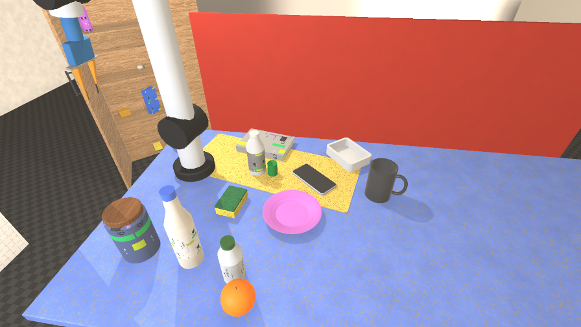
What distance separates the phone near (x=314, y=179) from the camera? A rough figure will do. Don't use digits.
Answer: Ninety-four centimetres
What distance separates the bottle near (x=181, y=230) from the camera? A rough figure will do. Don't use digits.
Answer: Sixty-two centimetres
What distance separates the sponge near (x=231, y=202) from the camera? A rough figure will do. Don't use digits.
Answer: Eighty-three centimetres
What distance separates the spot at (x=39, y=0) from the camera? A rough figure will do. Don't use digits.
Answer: Seventy-four centimetres
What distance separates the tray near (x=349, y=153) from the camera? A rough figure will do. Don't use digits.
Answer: One hundred six centimetres
